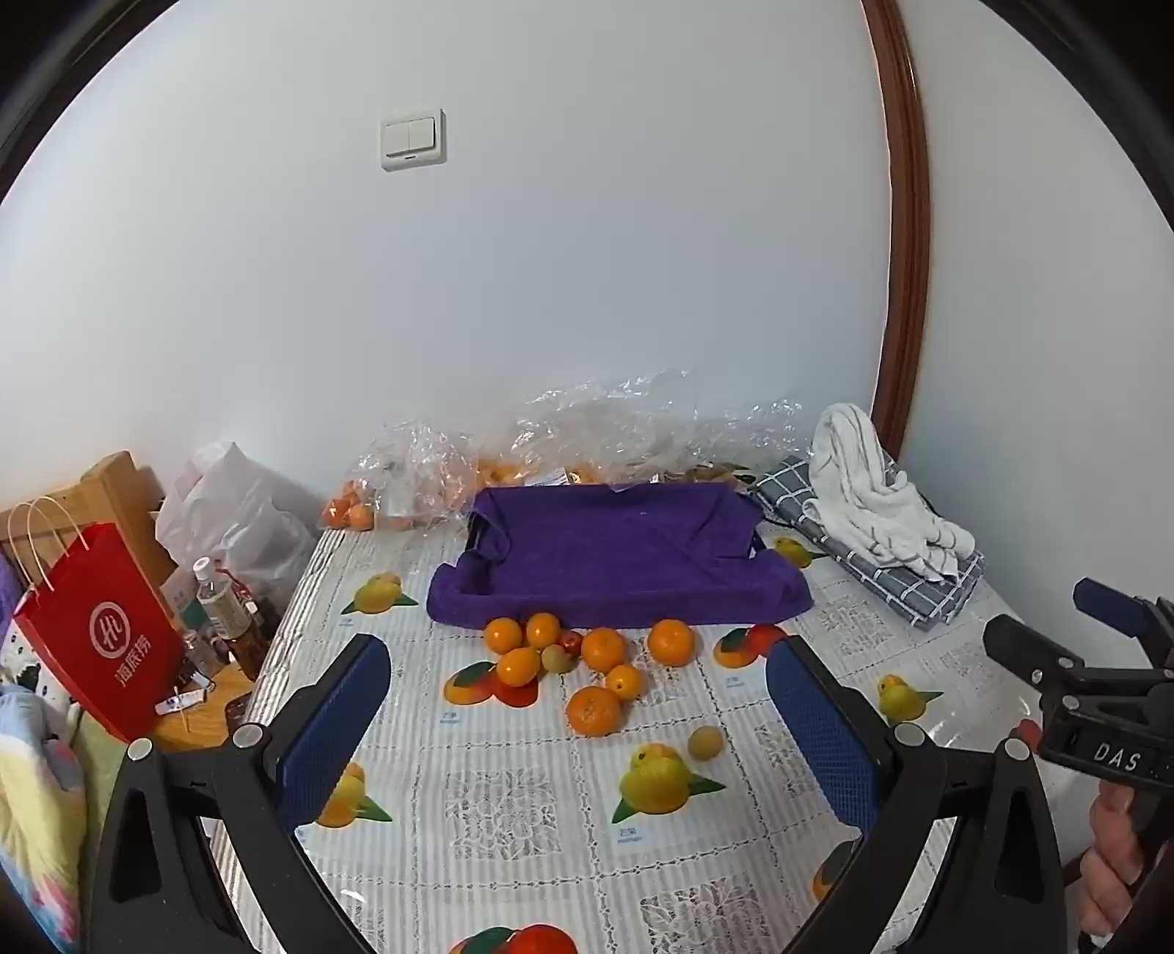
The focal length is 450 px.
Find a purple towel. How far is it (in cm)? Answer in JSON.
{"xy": [629, 558], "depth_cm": 51.0}
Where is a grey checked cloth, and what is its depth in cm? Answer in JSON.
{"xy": [923, 601], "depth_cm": 38.7}
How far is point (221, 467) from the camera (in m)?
0.46
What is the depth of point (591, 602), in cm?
41.1
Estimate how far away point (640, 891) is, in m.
0.21
